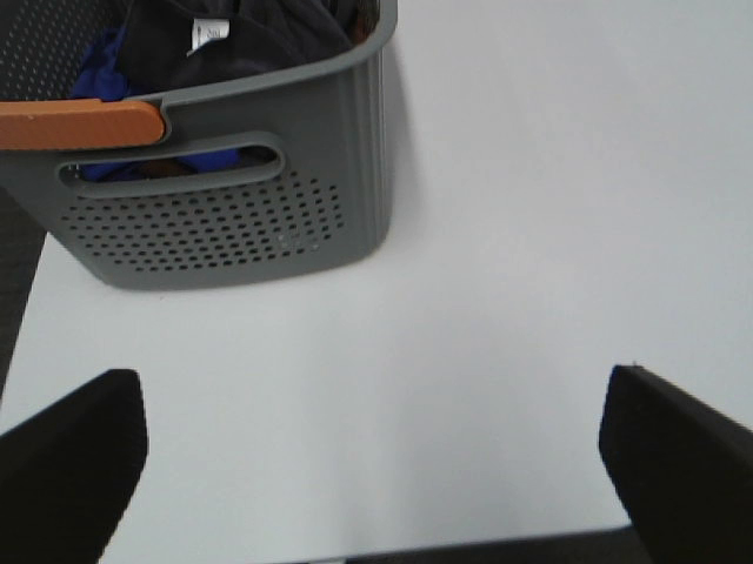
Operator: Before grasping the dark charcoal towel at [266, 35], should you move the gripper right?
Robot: no
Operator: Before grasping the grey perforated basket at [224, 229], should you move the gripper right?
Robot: no
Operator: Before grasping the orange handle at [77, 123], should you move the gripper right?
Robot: no
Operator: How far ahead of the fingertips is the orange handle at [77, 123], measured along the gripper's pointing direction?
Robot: Measured along the approach axis, the fingertips are short of the orange handle at [77, 123] by 177 mm.
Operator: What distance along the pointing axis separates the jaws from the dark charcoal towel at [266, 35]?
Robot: Counting only the direction the gripper points, the dark charcoal towel at [266, 35] is ahead of the jaw tips by 349 mm.
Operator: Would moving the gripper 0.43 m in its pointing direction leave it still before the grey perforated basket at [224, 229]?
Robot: no
